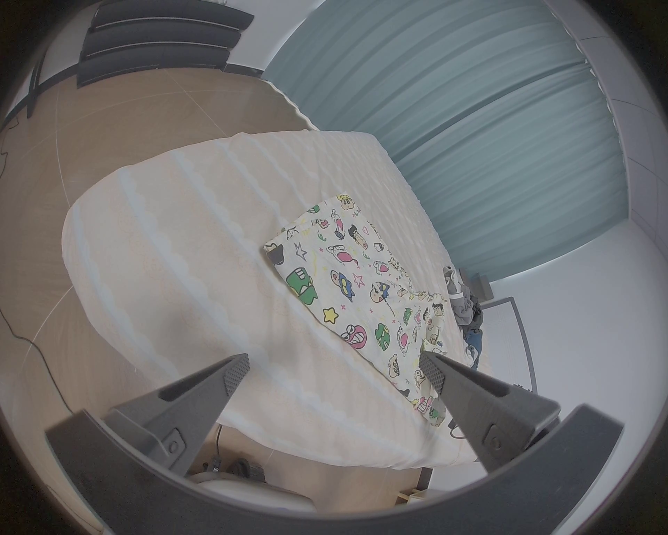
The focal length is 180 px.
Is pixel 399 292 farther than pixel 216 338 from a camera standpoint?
Yes

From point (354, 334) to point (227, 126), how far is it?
1179mm

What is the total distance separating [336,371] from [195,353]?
0.17 meters

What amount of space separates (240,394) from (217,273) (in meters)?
0.12

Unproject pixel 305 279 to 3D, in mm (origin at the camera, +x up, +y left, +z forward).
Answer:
(-15, 34, 222)

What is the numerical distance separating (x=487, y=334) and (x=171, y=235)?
7.040ft

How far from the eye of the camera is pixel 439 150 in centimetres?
114.9

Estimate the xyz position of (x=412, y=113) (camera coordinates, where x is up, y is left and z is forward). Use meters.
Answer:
(1.207, -0.624, 1.064)

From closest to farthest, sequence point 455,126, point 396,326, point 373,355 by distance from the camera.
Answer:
point 373,355 < point 396,326 < point 455,126

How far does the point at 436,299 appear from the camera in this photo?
558 mm

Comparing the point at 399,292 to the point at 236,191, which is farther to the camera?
the point at 399,292

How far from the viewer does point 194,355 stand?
127 mm

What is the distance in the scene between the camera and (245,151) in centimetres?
25.2

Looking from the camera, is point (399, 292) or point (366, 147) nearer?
point (399, 292)

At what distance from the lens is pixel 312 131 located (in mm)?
463

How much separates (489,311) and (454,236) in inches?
35.02

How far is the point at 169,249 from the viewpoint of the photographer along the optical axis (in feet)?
0.45

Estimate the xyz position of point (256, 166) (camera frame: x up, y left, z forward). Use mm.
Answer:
(165, 125, 258)

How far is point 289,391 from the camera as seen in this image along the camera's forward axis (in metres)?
0.17

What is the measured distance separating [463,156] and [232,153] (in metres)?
1.64

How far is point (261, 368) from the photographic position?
6.31 inches

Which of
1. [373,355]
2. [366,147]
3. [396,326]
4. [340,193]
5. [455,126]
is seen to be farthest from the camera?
[455,126]

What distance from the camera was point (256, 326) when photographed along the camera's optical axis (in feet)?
0.57
